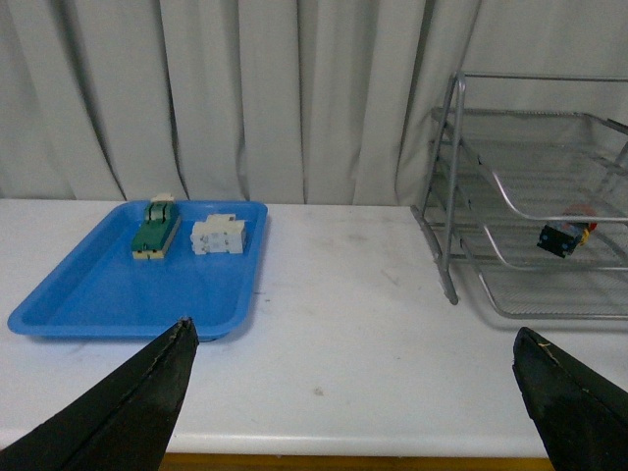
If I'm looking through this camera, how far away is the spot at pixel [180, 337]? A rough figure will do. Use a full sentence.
The spot at pixel [180, 337] sits 9 cm from the camera.
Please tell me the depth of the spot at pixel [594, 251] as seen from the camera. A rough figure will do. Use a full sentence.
The range from the camera to the spot at pixel [594, 251] is 60 cm.
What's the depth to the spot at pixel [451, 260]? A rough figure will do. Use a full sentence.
In this image, the depth of the spot at pixel [451, 260] is roughly 59 cm.
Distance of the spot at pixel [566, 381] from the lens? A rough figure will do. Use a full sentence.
The distance between the lens and the spot at pixel [566, 381] is 8 cm.
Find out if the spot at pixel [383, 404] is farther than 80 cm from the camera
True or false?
false
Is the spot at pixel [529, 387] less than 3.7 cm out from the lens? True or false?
false
